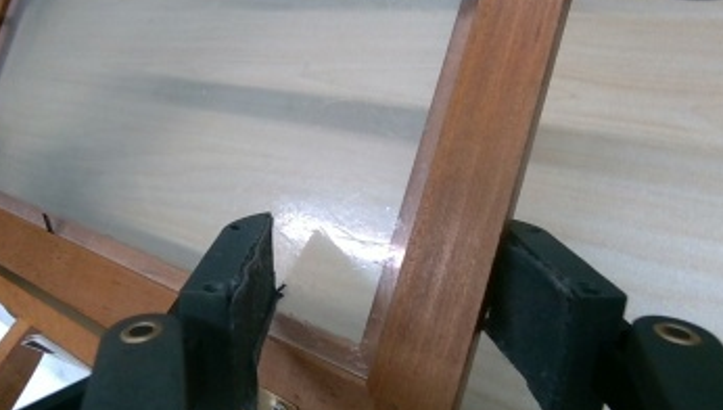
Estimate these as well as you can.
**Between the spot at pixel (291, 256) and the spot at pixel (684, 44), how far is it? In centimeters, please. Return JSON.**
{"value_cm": 17.6}

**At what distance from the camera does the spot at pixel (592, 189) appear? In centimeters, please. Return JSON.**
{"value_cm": 16.3}

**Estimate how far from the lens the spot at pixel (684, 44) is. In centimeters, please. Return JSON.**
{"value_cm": 18.6}

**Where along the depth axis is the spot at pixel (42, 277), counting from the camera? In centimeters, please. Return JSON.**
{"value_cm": 14.7}

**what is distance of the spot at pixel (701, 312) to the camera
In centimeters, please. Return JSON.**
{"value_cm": 13.2}

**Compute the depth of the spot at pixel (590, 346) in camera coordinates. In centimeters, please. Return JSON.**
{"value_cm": 7.0}

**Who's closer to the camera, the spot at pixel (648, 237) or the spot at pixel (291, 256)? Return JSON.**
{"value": "spot at pixel (648, 237)"}

